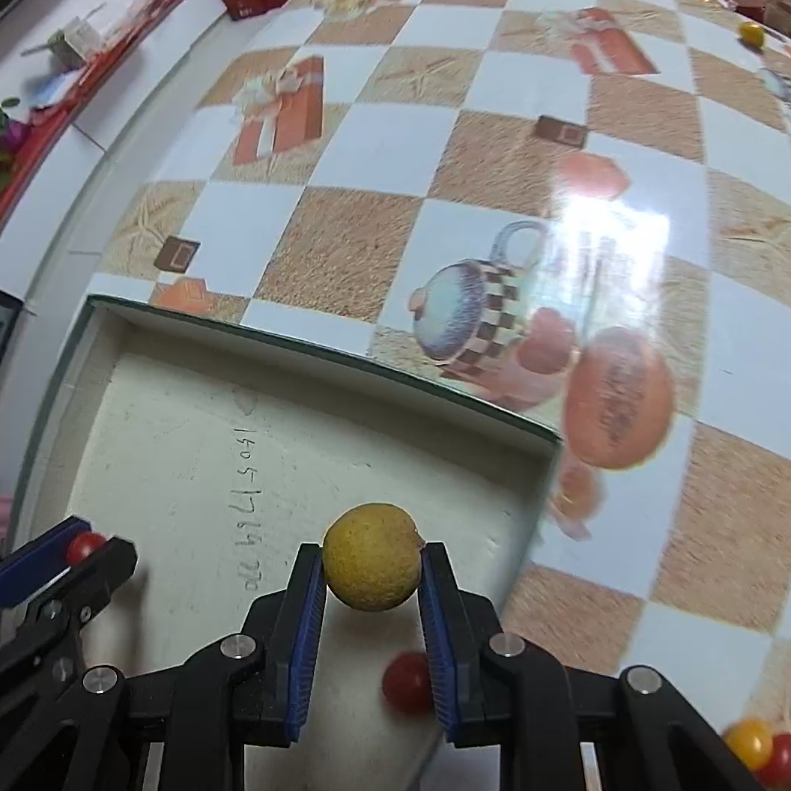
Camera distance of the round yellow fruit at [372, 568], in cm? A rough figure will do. 11 cm.
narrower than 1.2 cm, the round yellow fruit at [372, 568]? No.
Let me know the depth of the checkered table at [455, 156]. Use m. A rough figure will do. 0.18 m.
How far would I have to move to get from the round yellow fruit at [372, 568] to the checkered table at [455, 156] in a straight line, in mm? 185 mm.
